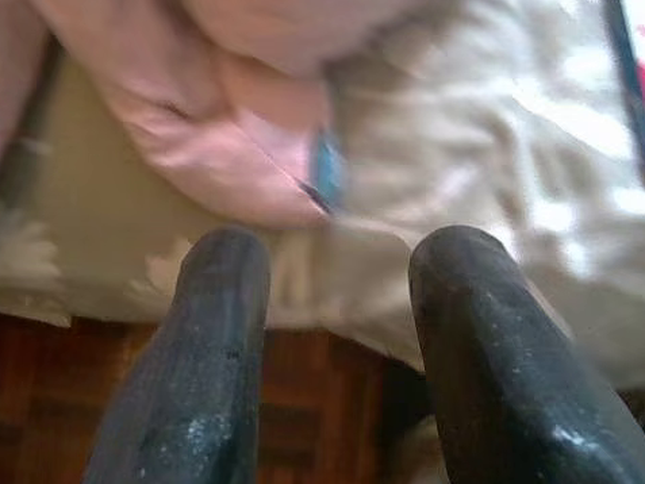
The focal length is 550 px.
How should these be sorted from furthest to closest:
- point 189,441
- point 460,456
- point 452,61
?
point 452,61 > point 460,456 > point 189,441

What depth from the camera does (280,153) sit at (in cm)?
21.8

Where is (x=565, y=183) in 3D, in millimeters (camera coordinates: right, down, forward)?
(107, -26, 241)

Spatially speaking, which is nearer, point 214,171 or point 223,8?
point 223,8

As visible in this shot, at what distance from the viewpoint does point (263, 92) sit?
0.209m

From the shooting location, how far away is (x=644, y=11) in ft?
0.782

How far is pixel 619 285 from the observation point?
0.840 ft

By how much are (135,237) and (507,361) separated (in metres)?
0.217

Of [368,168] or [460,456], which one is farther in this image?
[368,168]

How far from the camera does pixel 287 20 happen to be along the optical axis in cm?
20.2

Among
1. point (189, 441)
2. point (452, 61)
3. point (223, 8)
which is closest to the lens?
point (189, 441)

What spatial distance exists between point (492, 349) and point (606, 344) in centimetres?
25.9

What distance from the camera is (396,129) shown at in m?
0.218

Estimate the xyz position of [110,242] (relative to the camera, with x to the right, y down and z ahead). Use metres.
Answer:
(-0.101, 0.000, 0.252)

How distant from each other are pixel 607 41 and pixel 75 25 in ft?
0.736

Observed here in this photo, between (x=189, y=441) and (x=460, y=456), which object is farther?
(x=460, y=456)

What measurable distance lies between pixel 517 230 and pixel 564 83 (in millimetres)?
67

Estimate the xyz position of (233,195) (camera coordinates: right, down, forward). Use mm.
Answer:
(-40, -21, 237)

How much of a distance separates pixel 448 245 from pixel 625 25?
208mm

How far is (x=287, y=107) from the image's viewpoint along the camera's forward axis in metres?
0.211

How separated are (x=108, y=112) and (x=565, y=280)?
8.69 inches

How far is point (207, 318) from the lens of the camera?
6.8 centimetres

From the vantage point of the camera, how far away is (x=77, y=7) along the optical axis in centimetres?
20.1
